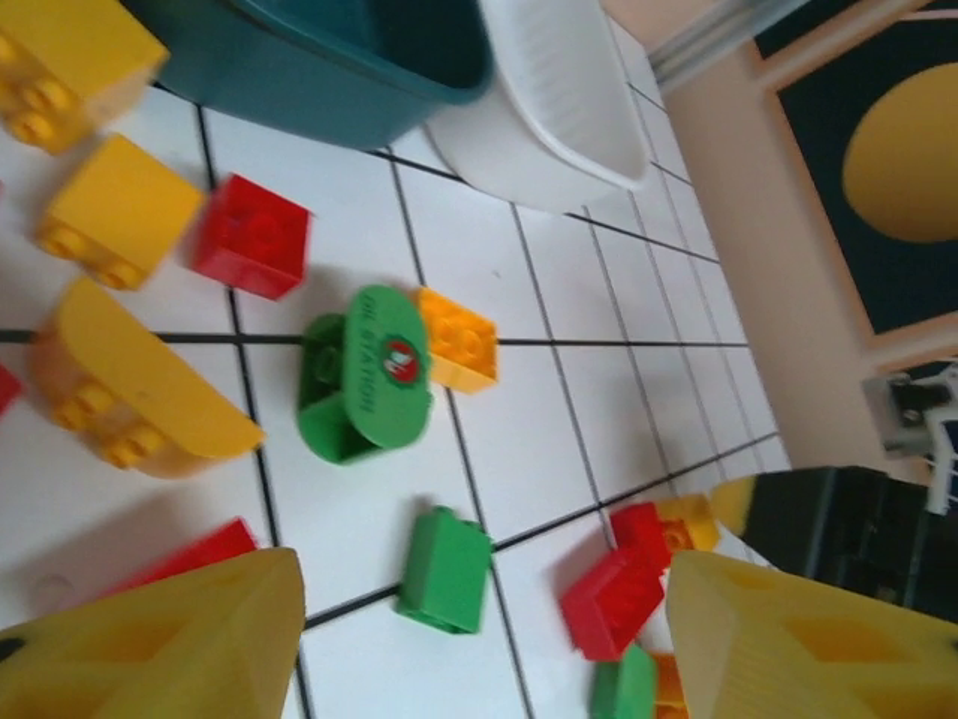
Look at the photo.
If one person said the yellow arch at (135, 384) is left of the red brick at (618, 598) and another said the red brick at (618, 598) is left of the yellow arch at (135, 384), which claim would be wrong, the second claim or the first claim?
the second claim

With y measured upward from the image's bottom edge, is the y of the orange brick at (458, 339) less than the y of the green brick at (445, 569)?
no

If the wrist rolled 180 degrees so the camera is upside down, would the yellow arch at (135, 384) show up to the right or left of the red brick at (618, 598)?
right

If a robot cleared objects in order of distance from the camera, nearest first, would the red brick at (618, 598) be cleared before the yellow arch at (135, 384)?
no

